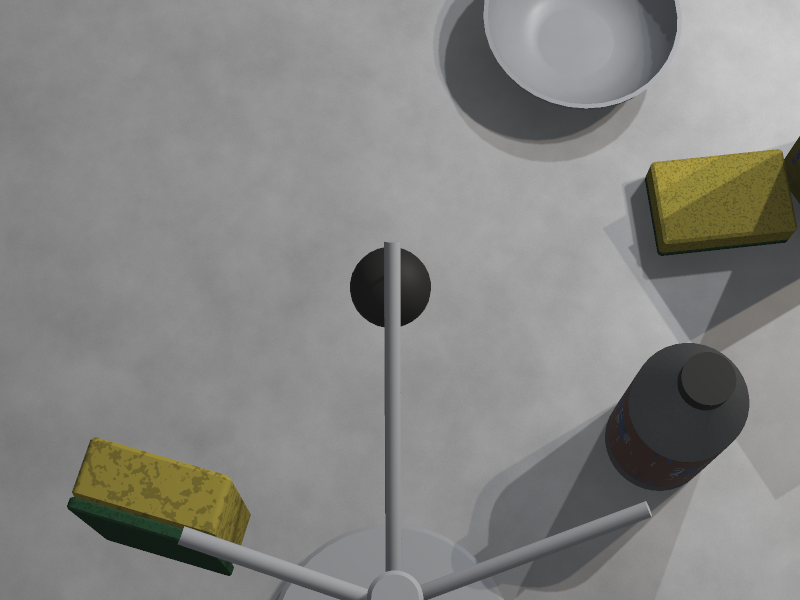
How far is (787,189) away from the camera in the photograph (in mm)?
1034

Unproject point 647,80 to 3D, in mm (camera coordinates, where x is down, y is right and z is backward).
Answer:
(-148, 167, -1052)

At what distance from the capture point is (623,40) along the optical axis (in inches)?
42.89

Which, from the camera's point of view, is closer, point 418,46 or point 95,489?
point 95,489

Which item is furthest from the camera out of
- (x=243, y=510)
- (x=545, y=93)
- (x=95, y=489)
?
(x=545, y=93)

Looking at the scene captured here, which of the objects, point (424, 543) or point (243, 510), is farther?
point (424, 543)

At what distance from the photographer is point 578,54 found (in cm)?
108.6

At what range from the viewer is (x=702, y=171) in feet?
3.403

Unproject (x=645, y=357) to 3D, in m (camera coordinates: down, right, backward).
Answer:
(0.038, 0.162, -1.029)

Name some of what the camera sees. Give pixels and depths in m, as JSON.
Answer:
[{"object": "ball", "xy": [373, 287], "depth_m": 0.748}, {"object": "sponge", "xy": [156, 502], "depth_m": 0.730}]

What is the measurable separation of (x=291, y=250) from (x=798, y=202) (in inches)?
13.60

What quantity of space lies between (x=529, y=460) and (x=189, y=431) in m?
0.221

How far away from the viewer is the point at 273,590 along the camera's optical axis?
984mm

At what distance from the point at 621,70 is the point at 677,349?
0.851 ft

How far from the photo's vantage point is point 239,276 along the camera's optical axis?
104.2cm

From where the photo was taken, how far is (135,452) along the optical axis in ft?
2.418

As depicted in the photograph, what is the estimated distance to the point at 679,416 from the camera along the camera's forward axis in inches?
34.45

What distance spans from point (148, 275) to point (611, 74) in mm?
346
